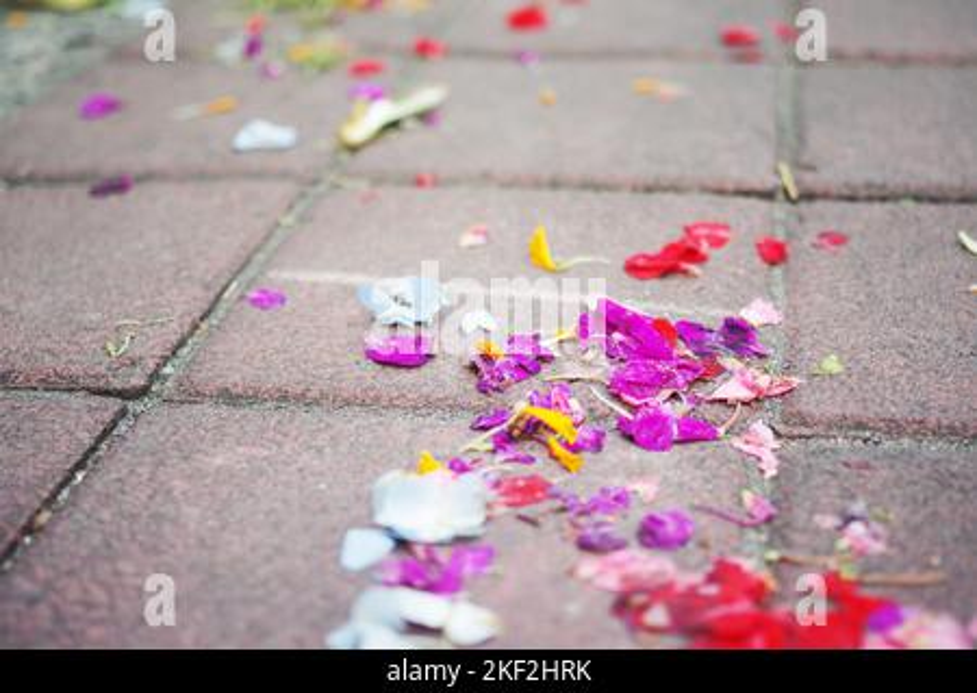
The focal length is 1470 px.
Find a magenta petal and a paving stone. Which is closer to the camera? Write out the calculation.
Magenta petal: at (398, 350), depth ≈ 69.8 cm
Paving stone: at (433, 231), depth ≈ 81.0 cm
Compare the depths: 69.8 < 81.0
Closer to the camera: magenta petal
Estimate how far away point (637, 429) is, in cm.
64.1
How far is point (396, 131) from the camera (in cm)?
93.8
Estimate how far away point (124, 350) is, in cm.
71.3
